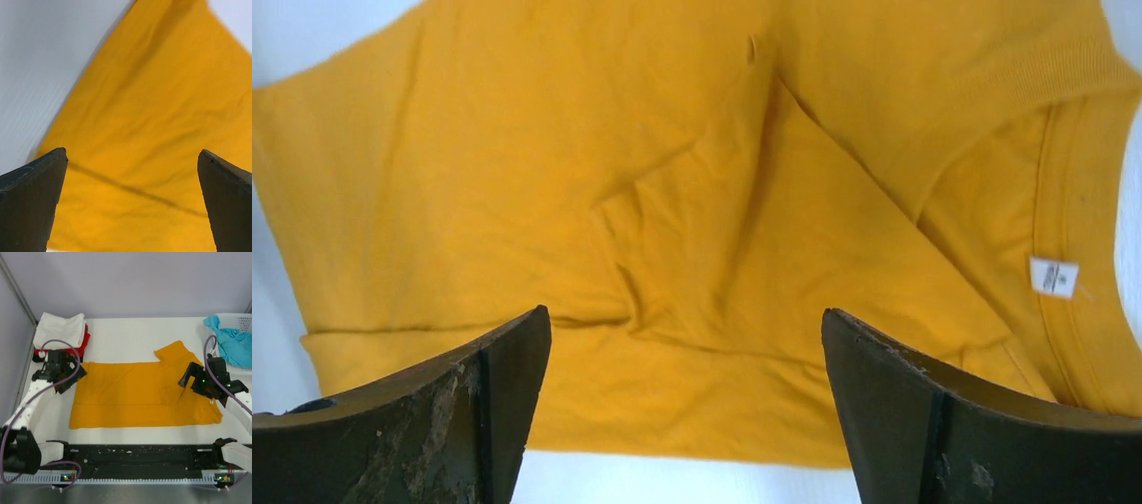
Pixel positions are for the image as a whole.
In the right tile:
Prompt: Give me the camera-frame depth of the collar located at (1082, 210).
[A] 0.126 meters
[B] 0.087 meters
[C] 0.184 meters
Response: C

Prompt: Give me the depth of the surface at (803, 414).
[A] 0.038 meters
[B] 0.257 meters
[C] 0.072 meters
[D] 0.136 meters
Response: B

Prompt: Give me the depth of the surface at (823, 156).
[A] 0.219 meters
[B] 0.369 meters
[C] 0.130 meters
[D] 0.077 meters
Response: A

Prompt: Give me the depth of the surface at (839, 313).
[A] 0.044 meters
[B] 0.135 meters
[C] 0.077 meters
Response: B

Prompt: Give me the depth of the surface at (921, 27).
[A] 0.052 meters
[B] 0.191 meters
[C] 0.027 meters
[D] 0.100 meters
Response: B

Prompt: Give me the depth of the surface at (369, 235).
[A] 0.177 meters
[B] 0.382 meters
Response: B

